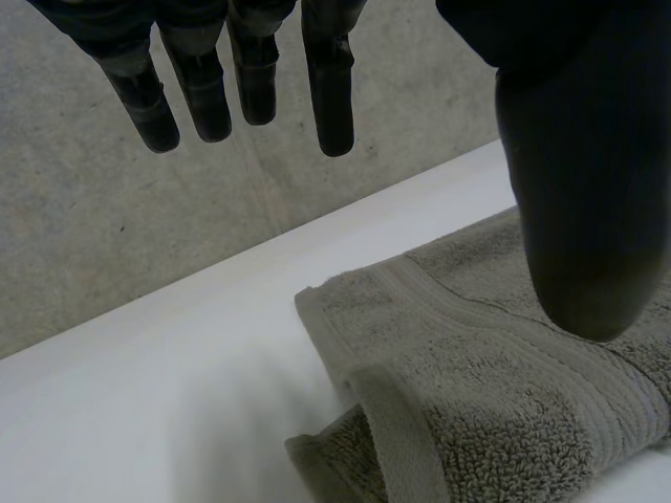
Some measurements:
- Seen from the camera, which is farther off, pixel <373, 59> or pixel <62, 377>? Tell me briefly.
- Pixel <373, 59>, I'd say.
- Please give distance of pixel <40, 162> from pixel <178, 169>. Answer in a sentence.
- My estimate is 165 mm.
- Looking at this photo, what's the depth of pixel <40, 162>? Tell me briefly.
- Roughly 515 mm from the viewpoint.
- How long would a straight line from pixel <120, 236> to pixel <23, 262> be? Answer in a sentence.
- They're about 116 mm apart.
